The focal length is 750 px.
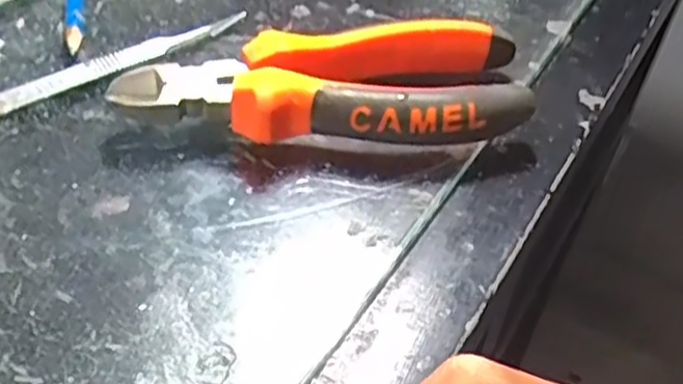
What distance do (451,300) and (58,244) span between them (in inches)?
5.02

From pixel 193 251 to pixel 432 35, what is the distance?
0.129 m

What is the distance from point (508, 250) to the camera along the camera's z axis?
0.254 meters

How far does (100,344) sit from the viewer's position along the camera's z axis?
0.221 meters

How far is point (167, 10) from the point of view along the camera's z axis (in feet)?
1.100

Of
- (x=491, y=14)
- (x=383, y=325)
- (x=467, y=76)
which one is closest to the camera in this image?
(x=383, y=325)

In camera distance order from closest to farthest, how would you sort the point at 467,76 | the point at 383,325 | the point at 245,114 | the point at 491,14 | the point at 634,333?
1. the point at 383,325
2. the point at 245,114
3. the point at 467,76
4. the point at 491,14
5. the point at 634,333

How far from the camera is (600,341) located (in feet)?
3.615

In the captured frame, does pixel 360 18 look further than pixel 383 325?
Yes

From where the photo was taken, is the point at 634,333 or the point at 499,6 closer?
the point at 499,6

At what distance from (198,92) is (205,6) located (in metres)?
0.084

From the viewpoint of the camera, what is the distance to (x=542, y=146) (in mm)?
290

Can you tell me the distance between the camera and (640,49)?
0.345m

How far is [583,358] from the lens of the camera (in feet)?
3.715

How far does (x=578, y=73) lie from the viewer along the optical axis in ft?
1.055

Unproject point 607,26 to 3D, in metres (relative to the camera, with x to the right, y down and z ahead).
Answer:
(0.125, -0.078, 0.352)

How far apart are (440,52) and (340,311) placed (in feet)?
0.403

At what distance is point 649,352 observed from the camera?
107.0 cm

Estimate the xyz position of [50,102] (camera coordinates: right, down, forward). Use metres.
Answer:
(-0.112, -0.034, 0.288)

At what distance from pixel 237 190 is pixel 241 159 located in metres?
0.017

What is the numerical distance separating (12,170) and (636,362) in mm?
1021

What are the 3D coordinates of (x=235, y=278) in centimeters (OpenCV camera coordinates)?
(-3.4, 2.8, 24.0)

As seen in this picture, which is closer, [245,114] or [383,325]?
[383,325]
